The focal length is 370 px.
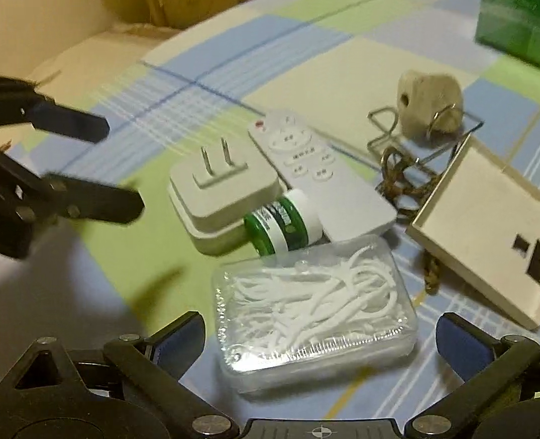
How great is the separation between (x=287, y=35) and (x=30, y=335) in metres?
0.39

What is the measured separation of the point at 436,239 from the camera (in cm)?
16.9

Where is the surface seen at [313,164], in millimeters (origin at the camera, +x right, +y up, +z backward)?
(26, 34, -229)

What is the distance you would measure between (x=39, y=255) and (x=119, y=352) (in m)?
0.20

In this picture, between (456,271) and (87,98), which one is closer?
(456,271)

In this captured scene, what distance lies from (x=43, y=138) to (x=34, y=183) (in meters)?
0.27

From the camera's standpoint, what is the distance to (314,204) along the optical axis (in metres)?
0.20

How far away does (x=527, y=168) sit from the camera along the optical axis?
0.723ft

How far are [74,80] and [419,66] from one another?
118.2 cm

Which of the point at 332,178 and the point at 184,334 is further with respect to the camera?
the point at 332,178

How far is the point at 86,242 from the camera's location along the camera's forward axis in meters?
0.23

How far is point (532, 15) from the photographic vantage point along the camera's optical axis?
27.1 centimetres

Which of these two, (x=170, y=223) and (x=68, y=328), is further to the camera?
(x=170, y=223)

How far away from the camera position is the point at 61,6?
122.2 cm

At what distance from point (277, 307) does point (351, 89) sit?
222 millimetres

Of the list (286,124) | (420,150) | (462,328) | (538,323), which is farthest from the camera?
(286,124)

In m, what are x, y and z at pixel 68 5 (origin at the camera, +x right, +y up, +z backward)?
(-0.885, 0.889, -1.241)

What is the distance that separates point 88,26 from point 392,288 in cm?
172.1

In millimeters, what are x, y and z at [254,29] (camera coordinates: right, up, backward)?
(-25, 232, -421)

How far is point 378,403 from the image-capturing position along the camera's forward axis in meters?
0.15

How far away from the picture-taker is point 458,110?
240 mm

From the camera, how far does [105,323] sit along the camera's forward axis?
19.3cm

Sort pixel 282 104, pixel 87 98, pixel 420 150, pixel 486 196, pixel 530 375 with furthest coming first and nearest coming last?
pixel 87 98, pixel 282 104, pixel 420 150, pixel 486 196, pixel 530 375
